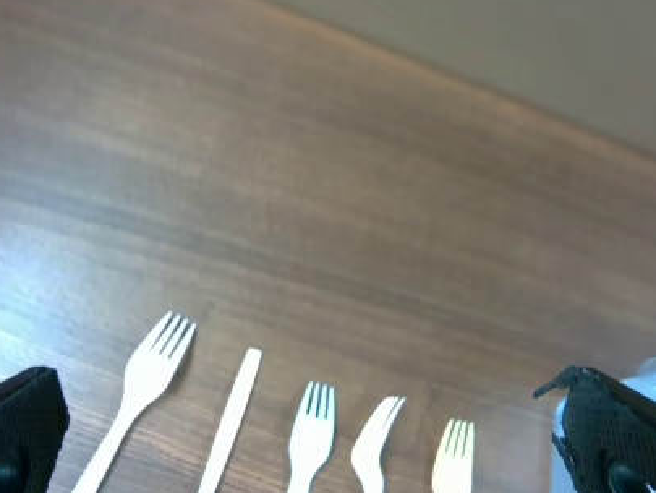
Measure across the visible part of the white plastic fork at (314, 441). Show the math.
Actual size ≈ 2.6 cm
Edge pixels: (290, 437), (330, 444)
Size in pixels = √((330 − 290)² + (444 − 437)²) = 41 px
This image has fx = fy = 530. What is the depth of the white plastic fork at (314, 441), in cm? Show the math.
Depth = focal length × actual size / size in pixels = 530 × 2.6 / 41 = 33.6 cm
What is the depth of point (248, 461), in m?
0.326
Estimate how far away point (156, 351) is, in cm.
33.0
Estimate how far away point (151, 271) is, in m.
0.363
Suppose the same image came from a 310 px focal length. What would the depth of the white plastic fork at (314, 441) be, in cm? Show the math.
Depth = focal length × actual size / size in pixels = 310 × 2.6 / 41 = 19.7 cm
